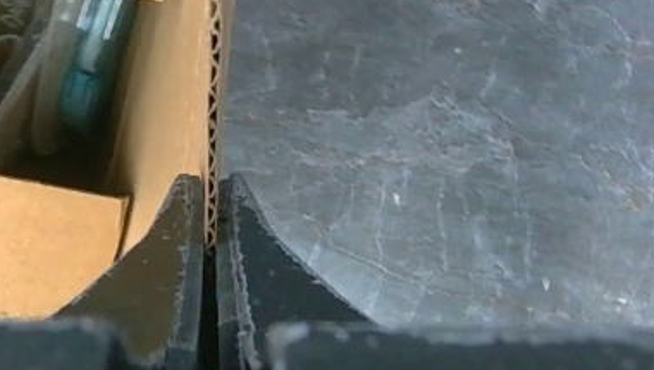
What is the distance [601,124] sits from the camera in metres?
0.34

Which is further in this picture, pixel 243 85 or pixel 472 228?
pixel 243 85

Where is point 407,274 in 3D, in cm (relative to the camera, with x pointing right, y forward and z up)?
(3.5, 36.1, -4.1)

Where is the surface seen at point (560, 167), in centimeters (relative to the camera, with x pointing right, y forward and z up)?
(10.0, 34.1, 0.9)

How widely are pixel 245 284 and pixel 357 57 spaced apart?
284 mm

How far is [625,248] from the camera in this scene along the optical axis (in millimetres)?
336

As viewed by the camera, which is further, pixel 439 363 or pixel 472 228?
pixel 472 228

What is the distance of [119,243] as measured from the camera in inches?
9.62

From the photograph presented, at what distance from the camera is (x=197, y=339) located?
0.08 meters

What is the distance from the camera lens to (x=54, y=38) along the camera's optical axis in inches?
10.30

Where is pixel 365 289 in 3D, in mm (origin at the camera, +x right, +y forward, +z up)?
(17, 367, -49)

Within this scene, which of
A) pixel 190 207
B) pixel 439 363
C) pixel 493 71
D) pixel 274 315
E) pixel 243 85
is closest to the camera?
pixel 439 363

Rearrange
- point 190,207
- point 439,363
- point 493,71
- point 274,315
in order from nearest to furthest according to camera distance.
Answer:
point 439,363 < point 274,315 < point 190,207 < point 493,71

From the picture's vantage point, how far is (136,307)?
82mm

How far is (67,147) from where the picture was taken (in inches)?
11.08

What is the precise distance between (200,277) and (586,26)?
0.929 feet

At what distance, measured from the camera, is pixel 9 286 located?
0.790 feet

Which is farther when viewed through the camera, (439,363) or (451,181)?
(451,181)

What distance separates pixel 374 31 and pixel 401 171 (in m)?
0.07

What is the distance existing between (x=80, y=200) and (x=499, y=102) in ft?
0.64

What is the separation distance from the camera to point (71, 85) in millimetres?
269

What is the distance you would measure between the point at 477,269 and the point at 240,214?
24.9 centimetres
